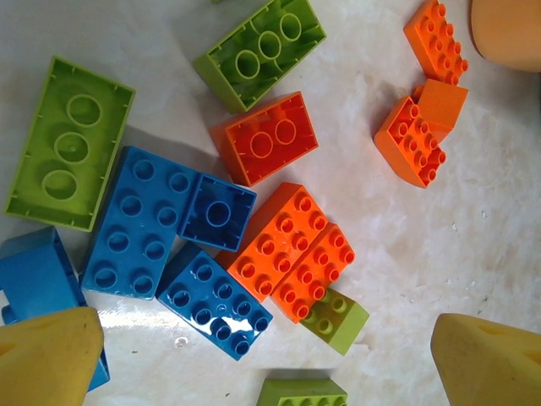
Input: A rangefinder aimed at the lime green brick seen at 336,319 accidentally measured the lime green lego seen at 73,137 instead. Is the resulting reading for the lime green brick seen at 336,319 too high or too low?
1. too high
2. too low
Output: 2
Input: If the only one of the orange brick seen at 322,264 and the lime green lego seen at 73,137 left unmoved is the one nearest the lens, is the orange brick seen at 322,264 left unmoved?
1. no
2. yes
Output: 1
Input: Suppose the image is rotated so its right edge becomes the top edge. Would the lime green brick seen at 336,319 be above or below the lime green lego seen at 73,137?
1. above
2. below
Output: 1
Input: To reach the lime green lego seen at 73,137 from the image centre, should the gripper move away from or towards the image's left edge?
1. away from
2. towards
Output: 2
